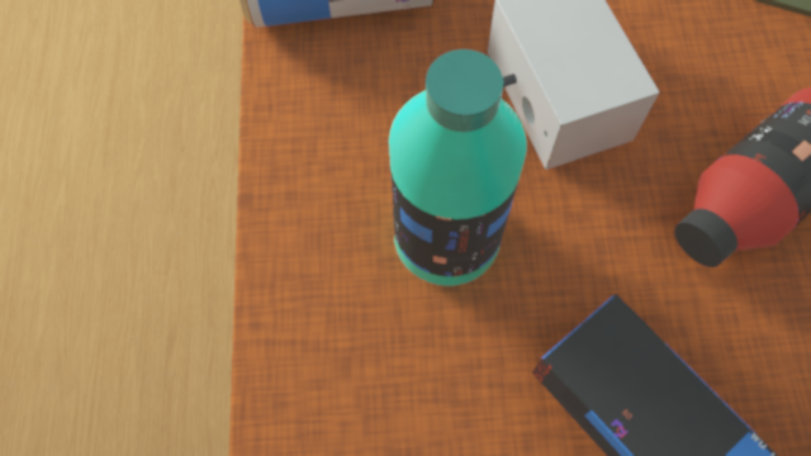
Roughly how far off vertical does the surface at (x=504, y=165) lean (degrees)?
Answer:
30
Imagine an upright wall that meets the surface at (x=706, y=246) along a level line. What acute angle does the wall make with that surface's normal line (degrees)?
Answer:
90
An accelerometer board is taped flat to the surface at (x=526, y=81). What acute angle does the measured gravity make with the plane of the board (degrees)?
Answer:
0
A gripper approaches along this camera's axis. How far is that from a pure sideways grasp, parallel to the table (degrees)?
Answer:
67
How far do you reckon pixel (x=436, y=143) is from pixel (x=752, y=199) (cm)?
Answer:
18.4
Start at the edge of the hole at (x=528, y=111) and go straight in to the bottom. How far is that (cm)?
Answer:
0.4
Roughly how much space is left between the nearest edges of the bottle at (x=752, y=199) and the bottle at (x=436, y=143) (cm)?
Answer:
9.2
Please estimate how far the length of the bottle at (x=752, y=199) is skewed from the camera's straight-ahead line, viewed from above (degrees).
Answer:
51
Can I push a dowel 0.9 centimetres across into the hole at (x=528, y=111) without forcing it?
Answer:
yes
